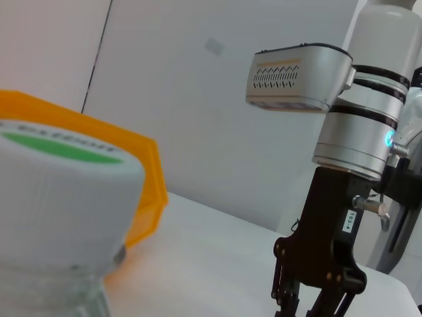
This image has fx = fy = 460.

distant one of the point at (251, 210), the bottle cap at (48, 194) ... The point at (251, 210).
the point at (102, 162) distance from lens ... 3.1 inches.
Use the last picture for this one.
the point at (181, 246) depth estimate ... 22.1 inches.
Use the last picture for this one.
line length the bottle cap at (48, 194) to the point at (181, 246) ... 19.8 inches.
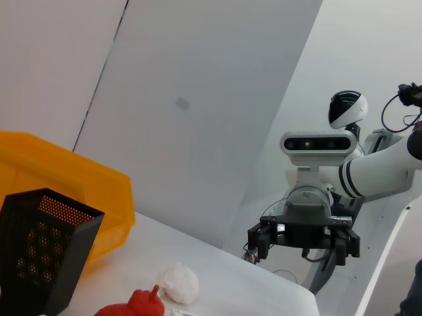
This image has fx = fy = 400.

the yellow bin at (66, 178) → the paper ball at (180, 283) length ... 8.1 inches.
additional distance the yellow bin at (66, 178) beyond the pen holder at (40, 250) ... 4.2 inches.
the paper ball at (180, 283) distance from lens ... 21.4 inches.
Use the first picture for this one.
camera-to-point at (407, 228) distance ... 73.9 inches.
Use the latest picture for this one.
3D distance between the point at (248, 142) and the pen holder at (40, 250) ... 23.0 inches.
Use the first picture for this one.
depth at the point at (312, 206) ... 15.4 inches.
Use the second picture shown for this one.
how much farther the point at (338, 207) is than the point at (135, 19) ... 42.8 inches.
